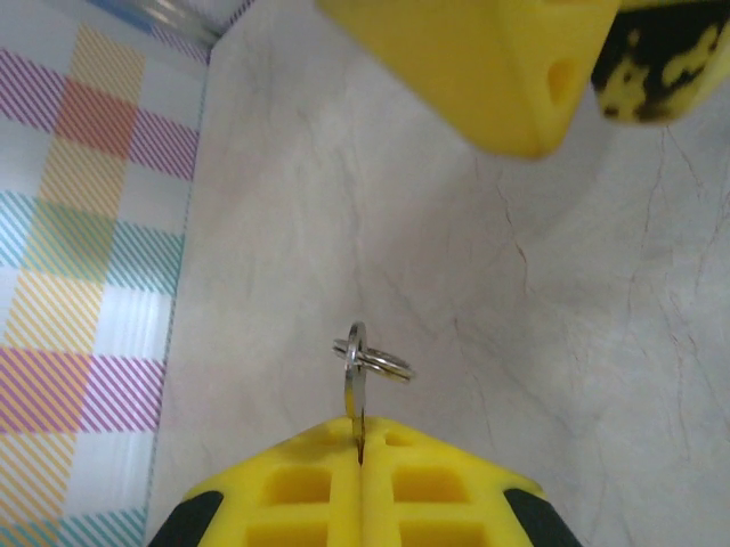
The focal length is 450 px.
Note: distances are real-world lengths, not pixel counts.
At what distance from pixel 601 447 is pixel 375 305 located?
0.162 metres

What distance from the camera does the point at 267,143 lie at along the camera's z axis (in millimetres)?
491

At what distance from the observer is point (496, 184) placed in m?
0.264

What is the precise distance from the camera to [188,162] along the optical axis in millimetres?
670

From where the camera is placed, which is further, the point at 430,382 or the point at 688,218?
the point at 430,382

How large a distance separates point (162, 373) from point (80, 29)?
0.484 meters

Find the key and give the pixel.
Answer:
(356, 393)

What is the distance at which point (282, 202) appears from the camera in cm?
43.8

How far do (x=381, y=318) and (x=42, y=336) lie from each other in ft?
1.388

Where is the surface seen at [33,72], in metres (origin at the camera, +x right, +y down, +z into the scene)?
(-0.408, -0.254, 0.556)

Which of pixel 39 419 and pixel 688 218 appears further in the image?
pixel 39 419

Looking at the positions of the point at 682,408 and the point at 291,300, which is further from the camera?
the point at 291,300

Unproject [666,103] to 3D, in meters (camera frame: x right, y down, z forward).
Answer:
(0.054, -0.030, 0.078)

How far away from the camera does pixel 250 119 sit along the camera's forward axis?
0.538m

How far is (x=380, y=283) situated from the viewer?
0.316 meters

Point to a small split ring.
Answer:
(374, 361)

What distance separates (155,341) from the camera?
22.88 inches

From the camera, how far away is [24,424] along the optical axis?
0.475 metres

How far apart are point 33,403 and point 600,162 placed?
1.895 ft
